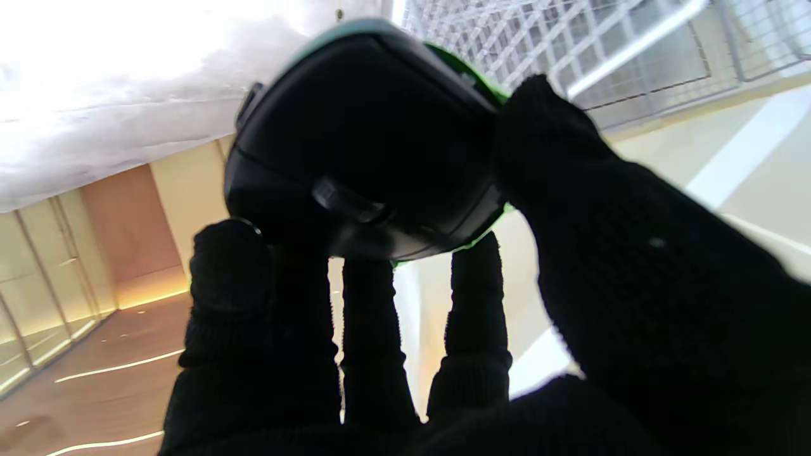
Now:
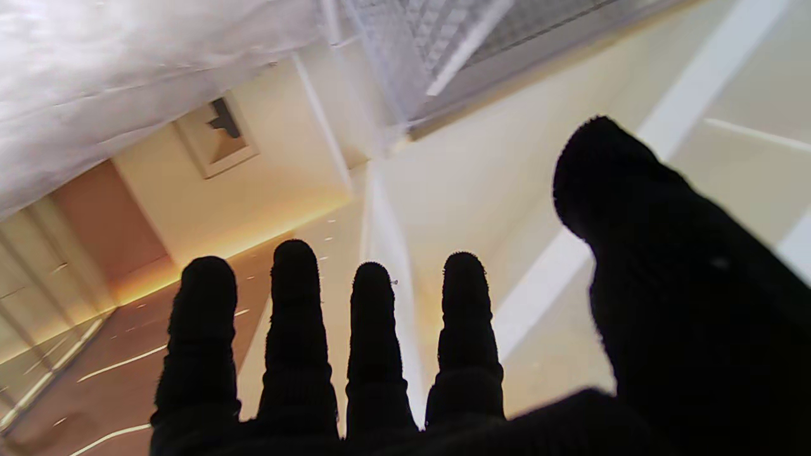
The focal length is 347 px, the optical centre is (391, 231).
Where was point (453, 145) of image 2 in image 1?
hidden
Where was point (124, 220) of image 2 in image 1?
[145, 224]
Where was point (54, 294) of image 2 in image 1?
[55, 287]
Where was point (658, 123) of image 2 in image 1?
hidden
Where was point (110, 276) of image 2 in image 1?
[117, 278]
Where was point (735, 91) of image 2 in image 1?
[754, 191]
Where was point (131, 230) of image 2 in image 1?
[150, 235]
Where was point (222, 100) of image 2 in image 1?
hidden
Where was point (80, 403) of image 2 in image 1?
[50, 407]
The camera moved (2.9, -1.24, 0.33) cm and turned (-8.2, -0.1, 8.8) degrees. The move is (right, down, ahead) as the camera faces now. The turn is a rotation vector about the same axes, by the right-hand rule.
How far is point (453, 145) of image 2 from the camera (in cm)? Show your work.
In image 1: hidden, so can't triangulate
Estimated depth: about 48.9 cm
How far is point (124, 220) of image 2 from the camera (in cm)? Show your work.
In image 1: (145, 224)
Lens distortion: small
With the camera's turn undone = (145, 224) rotated by (8.2, 0.1, -8.8) degrees = (143, 212)
Shift in x = 143 - 124 = 19 px
Pixels from centre = 143 - 391 = -248 px
Depth = (focal length * move right - pixels from centre * move ahead) / shift = (347 * 2.9 - (-248) * 0.33) / 19 = (1006.3 - (-81.84)) / 19 = 1088.14 / 19 = 57.3 cm
